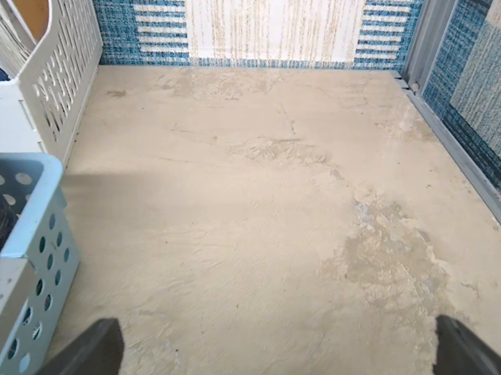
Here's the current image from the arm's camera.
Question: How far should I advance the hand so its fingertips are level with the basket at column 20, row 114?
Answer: Depth-wise, along the approach, the basket at column 20, row 114 lies in front of the fingers by 17 cm.

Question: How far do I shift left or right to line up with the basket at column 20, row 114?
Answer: With respect to the gripper tips, the lateral displacement of the basket at column 20, row 114 is 19 cm left.

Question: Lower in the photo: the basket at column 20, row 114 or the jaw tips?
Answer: The jaw tips are lower in the photo.

